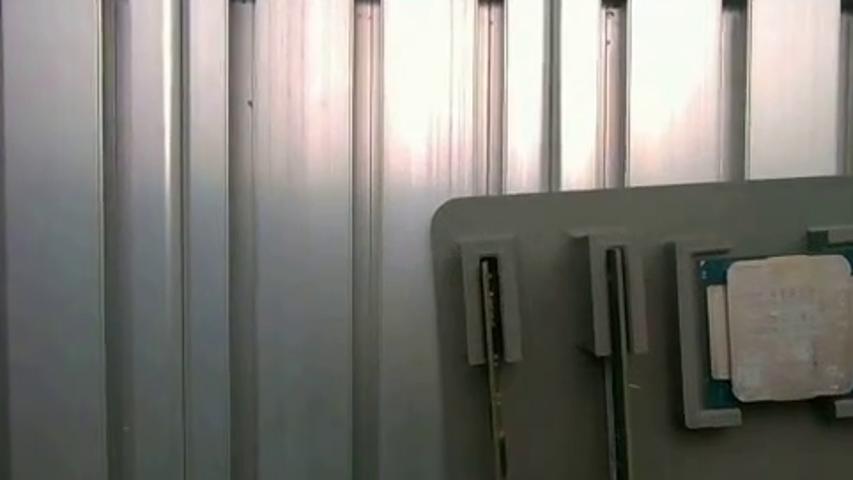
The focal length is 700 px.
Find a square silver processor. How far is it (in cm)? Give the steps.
Position in the image: (788, 326)
Opposite edges: (784, 257), (791, 399)
Size in the image = √((791 - 784)² + (399 - 257)²) = 142 px
Real size ≈ 4.3 cm
Depth = focal length × real size / size in the image = 700 × 4.3 / 142 = 21.2 cm
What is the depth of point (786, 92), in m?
0.228
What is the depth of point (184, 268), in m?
0.224
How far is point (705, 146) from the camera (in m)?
0.228
